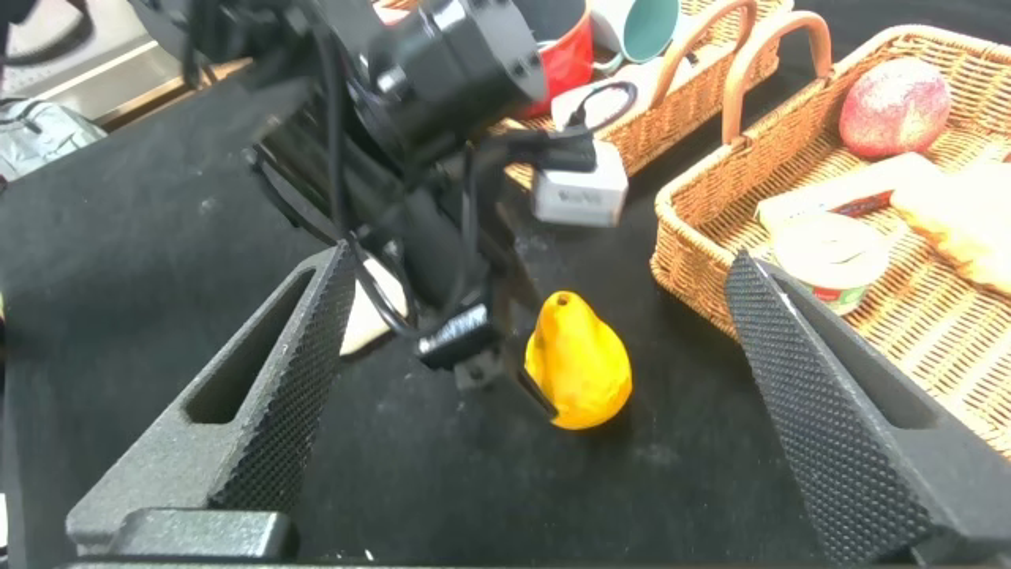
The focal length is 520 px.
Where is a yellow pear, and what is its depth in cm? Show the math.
Location: (577, 364)
Edge pixels: (540, 308), (610, 419)
Size in pixels = √((610 - 540)² + (419 - 308)²) = 131 px
True size ≈ 7.8 cm
Distance from the camera = focal length × true size / size in pixels = 520 × 7.8 / 131 = 31.0 cm
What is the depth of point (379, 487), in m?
0.331
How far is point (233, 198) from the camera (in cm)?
55.0
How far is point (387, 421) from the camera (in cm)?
35.9
